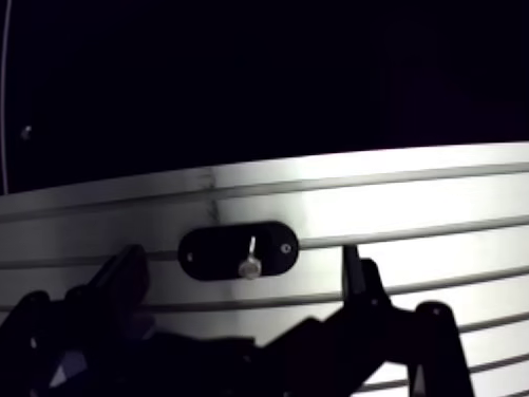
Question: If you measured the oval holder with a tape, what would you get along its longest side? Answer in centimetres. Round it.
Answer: roughly 11 cm

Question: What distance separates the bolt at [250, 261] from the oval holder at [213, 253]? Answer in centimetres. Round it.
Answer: roughly 5 cm

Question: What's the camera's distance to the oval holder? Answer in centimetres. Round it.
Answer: roughly 33 cm

